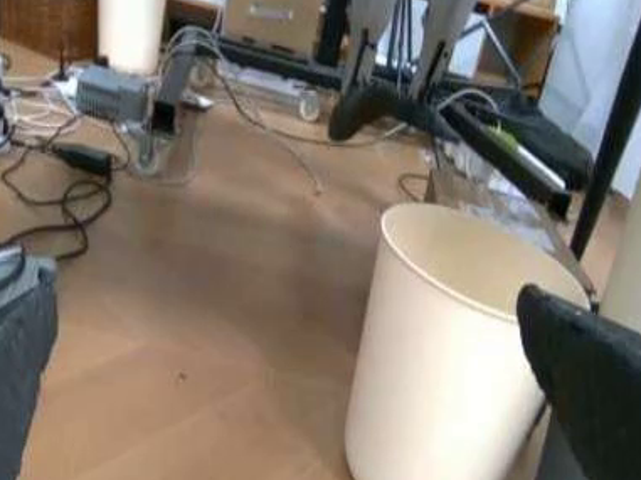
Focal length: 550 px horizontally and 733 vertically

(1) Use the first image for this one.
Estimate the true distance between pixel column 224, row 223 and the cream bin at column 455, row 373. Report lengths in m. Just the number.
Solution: 0.71
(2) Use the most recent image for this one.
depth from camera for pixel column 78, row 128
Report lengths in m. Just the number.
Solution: 1.37
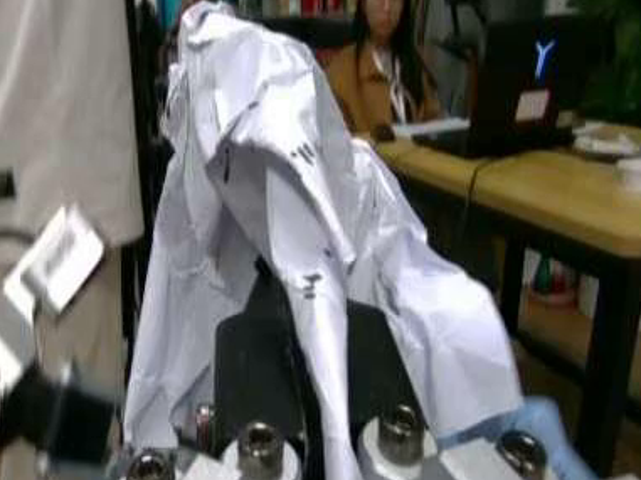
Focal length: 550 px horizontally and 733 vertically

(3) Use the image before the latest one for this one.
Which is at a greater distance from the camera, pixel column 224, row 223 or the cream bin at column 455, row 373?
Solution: pixel column 224, row 223
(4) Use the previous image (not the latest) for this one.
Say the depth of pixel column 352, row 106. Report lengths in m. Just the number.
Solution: 1.23
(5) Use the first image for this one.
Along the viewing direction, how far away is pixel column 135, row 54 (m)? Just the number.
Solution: 1.80
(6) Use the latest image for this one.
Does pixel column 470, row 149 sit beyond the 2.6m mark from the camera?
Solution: nope
